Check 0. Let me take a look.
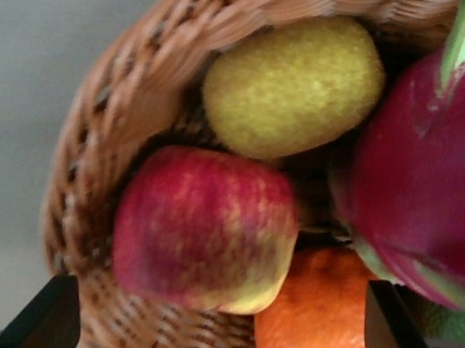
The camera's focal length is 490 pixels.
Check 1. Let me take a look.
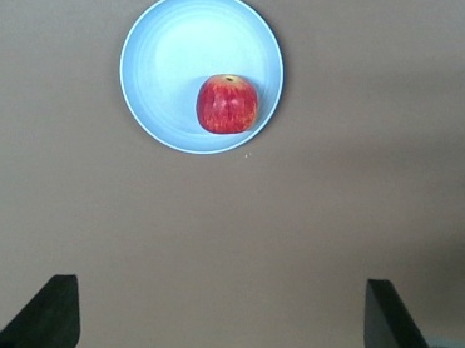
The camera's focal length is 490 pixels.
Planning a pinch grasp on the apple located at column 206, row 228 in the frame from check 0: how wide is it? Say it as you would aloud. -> Seven centimetres.
